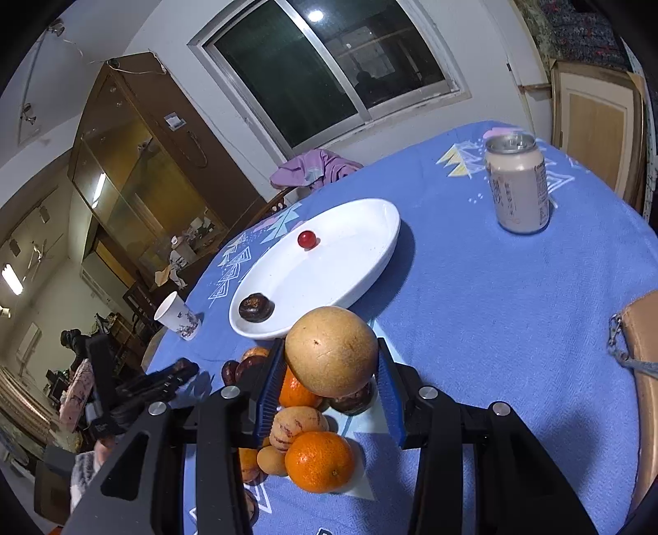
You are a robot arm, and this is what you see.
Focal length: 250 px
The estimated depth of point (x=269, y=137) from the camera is 135.5 centimetres.
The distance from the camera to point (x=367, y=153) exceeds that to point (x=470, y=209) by 98.2 centimetres.
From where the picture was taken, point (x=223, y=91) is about 106.9 centimetres away.
